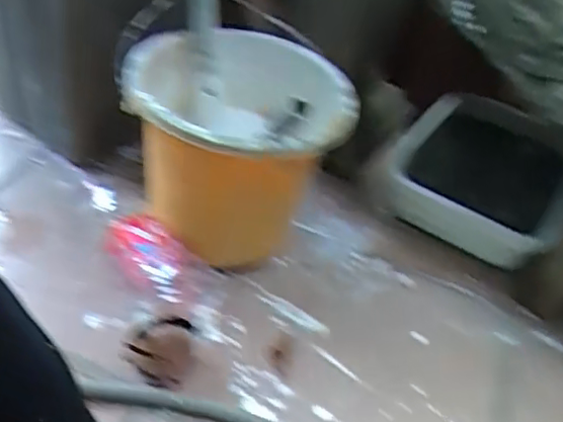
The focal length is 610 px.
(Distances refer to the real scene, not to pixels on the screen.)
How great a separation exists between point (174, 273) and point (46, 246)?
0.22m

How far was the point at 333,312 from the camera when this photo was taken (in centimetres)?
87.5

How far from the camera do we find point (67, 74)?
3.184 ft

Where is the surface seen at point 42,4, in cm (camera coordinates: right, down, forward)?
(-34.2, -29.5, 85.8)

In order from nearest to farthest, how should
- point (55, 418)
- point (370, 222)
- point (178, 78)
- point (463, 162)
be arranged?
point (55, 418) < point (178, 78) < point (370, 222) < point (463, 162)

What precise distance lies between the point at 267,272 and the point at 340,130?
24.7 centimetres

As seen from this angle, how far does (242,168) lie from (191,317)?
210mm

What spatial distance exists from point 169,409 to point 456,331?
430 millimetres

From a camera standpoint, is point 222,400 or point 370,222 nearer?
point 222,400

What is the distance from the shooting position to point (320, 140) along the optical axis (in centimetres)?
75.5

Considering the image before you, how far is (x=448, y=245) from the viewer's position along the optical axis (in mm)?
993

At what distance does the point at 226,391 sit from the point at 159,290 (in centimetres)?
16.1

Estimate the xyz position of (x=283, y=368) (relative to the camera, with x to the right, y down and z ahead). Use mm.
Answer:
(2, 203, 778)

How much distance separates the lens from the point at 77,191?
3.068 feet

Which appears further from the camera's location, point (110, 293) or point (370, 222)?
point (370, 222)

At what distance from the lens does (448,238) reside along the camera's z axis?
0.99m

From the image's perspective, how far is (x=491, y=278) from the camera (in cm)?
96.8

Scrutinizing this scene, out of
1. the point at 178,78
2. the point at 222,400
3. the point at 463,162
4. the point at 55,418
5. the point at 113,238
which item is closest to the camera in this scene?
the point at 55,418

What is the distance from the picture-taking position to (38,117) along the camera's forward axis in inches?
42.32

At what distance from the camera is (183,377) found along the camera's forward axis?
72.7 cm

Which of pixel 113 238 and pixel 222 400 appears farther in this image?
pixel 113 238

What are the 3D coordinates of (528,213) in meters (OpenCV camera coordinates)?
(0.488, 0.005, 1.254)

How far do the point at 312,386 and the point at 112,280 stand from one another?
1.009 ft
